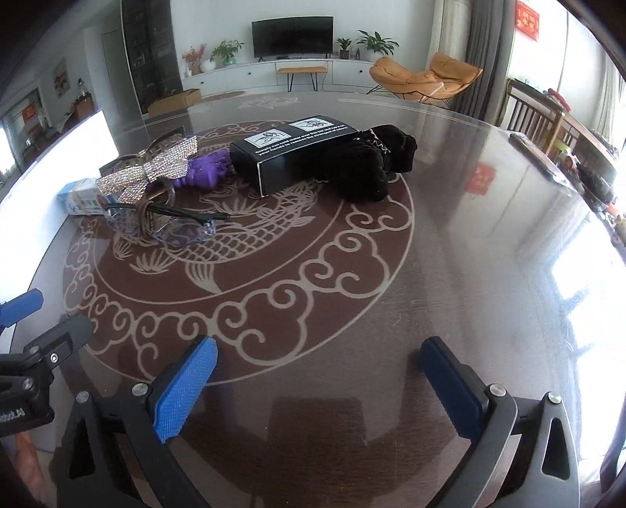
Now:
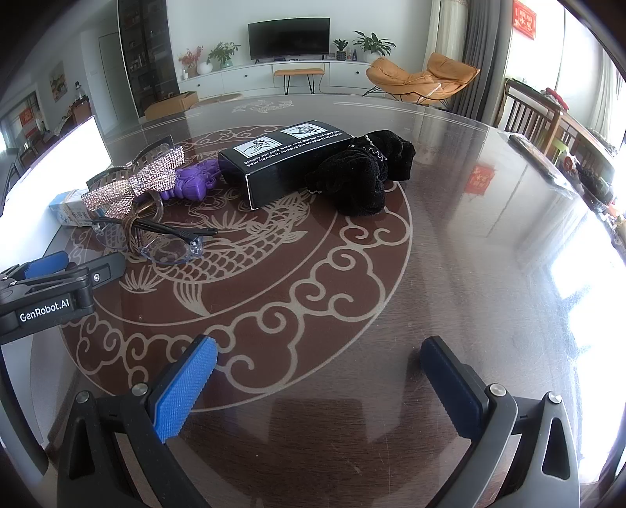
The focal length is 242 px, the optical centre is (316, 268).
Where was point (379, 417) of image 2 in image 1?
[385, 388]
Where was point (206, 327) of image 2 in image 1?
[218, 304]
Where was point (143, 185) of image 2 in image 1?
[157, 171]
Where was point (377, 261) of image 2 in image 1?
[382, 244]
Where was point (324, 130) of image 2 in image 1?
[330, 124]
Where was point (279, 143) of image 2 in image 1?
[288, 135]
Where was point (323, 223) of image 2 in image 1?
[330, 209]
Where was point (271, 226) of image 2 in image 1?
[280, 211]
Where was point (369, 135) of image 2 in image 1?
[373, 129]
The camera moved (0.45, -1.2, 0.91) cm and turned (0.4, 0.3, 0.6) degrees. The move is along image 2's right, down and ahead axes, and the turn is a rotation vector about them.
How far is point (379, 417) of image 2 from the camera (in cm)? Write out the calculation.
Match in image 1: (385, 388)
Lens distortion: too large to triangulate
Estimated depth ≈ 10.4 cm
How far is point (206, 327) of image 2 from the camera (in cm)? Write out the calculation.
Match in image 1: (218, 304)
Lens distortion: too large to triangulate
Estimated depth ≈ 13.3 cm
